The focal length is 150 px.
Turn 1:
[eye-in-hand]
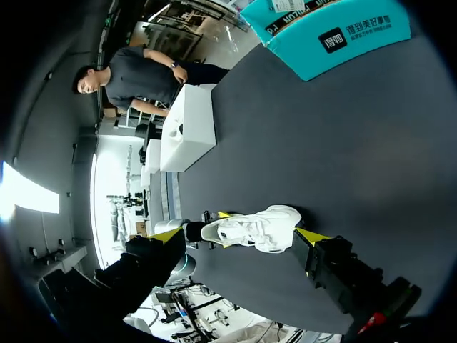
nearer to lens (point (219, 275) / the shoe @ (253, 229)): the shoe @ (253, 229)
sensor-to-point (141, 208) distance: 338.6 cm
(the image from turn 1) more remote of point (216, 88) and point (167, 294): point (167, 294)
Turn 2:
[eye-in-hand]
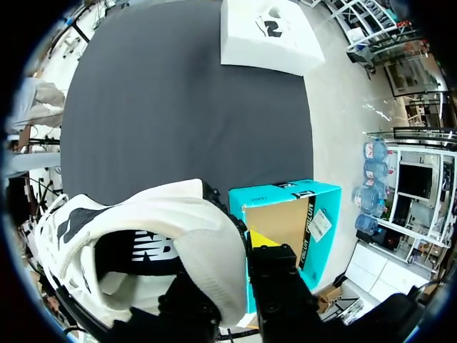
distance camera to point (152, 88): 33.3 cm
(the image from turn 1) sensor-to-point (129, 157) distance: 322.2 cm
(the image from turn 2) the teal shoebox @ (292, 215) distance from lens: 48.9 cm
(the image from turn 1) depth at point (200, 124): 54.6 cm
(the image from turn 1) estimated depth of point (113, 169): 338.5 cm
